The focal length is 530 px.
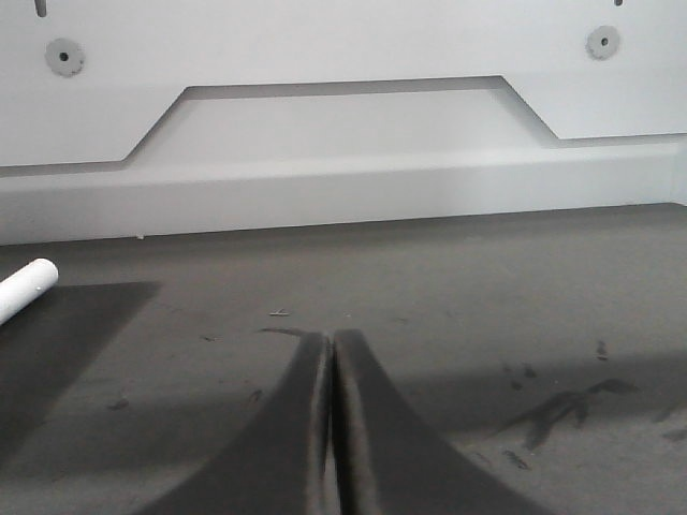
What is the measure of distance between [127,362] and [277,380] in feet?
0.461

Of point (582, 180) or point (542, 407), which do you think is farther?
point (582, 180)

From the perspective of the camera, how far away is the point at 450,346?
0.474 meters

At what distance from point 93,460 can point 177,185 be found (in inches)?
23.23

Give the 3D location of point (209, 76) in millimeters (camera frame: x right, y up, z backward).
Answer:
(-185, 244, -815)

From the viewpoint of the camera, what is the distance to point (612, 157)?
0.937 m

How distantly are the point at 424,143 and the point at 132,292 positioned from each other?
524 millimetres

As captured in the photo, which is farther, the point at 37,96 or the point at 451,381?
the point at 37,96

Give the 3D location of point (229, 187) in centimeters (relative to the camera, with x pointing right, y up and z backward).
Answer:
(-16.9, 8.0, -88.2)

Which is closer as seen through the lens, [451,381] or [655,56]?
[451,381]

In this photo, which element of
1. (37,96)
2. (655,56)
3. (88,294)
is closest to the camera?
(88,294)

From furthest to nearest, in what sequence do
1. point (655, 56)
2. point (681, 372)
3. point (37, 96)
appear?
point (655, 56) > point (37, 96) > point (681, 372)

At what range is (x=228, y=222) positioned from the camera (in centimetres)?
90.1

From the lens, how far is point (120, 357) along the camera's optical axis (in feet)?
1.551

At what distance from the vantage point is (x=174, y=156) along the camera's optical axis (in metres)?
0.857

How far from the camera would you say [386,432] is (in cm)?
7.6

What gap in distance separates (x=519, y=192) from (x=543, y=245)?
0.697 ft

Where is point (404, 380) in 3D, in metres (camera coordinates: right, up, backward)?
(0.059, -0.116, -0.422)

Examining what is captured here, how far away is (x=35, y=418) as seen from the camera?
38.3 centimetres

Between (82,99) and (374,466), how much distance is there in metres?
0.863

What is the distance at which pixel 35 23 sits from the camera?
0.767 m

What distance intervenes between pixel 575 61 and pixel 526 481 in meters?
0.756

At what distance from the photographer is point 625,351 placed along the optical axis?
452 mm
